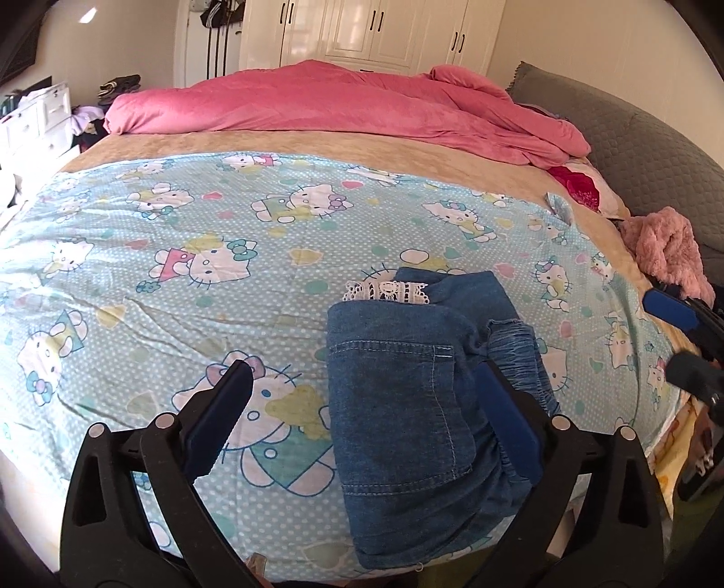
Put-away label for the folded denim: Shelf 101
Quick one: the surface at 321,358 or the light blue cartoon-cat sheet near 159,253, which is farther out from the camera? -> The light blue cartoon-cat sheet near 159,253.
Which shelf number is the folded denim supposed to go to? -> It should go to shelf 101.
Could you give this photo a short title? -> Folded denim on a bed
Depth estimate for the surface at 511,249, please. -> About 38.3 cm.
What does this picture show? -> It shows a robot-style gripper in front of a folded denim garment lying on a bed with a cartoon-cat sheet.
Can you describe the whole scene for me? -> A folded piece of blue denim clothing with some white lace lies on a light blue sheet printed with cartoon cats, spread over a bed. A rumpled pink cover is bunched up at the far side, with white cabinets behind it and a grey quilted headboard to the right. Dark gripper fingers with blue pads reach in from the bottom of the view.
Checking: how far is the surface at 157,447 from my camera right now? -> About 4.9 cm.
